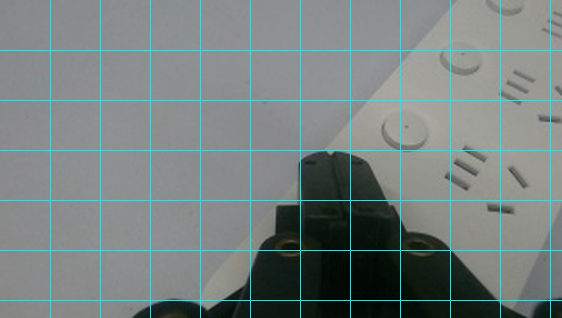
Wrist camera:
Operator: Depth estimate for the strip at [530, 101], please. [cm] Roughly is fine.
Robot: 13 cm
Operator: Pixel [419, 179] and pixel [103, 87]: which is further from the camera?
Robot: pixel [103, 87]
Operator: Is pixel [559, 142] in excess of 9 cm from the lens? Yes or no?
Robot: yes
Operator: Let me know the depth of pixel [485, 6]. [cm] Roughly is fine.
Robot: 16 cm
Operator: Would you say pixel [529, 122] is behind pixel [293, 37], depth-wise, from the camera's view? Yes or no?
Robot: no
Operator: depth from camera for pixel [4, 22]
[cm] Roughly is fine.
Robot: 20 cm
